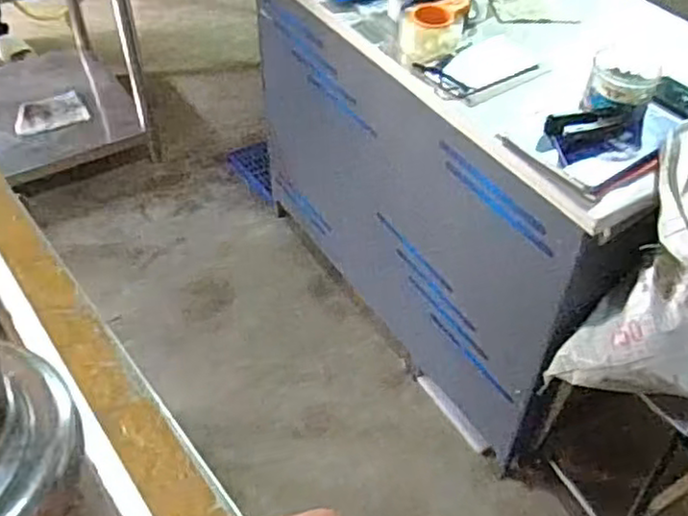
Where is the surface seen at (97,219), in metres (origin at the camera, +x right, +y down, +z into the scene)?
(-0.784, -0.124, 2.255)

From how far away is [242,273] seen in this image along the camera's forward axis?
7.048ft

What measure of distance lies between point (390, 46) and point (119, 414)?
86.5 centimetres

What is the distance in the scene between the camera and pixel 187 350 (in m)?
1.90

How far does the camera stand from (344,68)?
4.877 ft

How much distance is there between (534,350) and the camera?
1327 mm

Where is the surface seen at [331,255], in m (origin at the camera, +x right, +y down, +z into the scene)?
(-0.032, -0.009, 1.934)

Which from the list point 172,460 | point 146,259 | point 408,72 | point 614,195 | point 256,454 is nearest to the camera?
point 172,460

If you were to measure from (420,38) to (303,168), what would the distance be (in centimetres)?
67.9

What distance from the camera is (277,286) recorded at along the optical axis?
211.0 centimetres

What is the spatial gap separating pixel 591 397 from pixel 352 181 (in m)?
0.74

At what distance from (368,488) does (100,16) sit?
201.5cm

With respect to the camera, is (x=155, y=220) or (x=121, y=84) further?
(x=121, y=84)

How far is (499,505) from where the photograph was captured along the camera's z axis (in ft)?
5.11

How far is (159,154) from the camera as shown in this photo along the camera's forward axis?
8.171 ft

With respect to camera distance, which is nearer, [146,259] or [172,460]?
[172,460]

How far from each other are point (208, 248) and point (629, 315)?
4.818ft

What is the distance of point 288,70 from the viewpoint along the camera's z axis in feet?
5.63

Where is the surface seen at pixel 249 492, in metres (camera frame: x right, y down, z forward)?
(-0.211, 0.529, 1.581)

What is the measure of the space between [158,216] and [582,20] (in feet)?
4.83

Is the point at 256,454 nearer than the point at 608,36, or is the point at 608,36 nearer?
the point at 608,36

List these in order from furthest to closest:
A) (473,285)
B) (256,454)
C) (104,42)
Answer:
(104,42), (256,454), (473,285)

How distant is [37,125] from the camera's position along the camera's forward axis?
2.37 m
